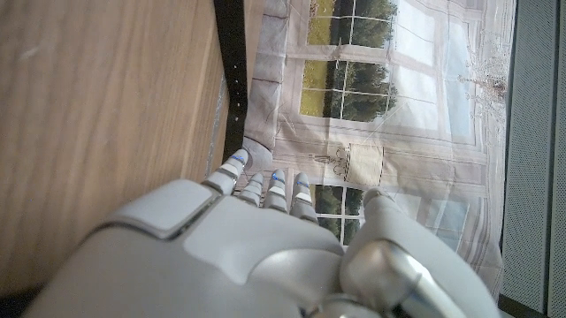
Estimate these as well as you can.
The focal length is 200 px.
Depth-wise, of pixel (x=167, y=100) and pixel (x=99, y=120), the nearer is pixel (x=99, y=120).
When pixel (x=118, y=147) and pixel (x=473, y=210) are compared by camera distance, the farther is pixel (x=473, y=210).
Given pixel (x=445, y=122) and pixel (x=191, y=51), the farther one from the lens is pixel (x=445, y=122).
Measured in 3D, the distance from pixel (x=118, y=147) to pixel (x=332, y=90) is 55.8 cm.
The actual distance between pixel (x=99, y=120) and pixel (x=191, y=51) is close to 11.9 cm.
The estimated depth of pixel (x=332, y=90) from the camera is 58.4 cm.
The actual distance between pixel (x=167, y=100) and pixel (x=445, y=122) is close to 73.1 cm.
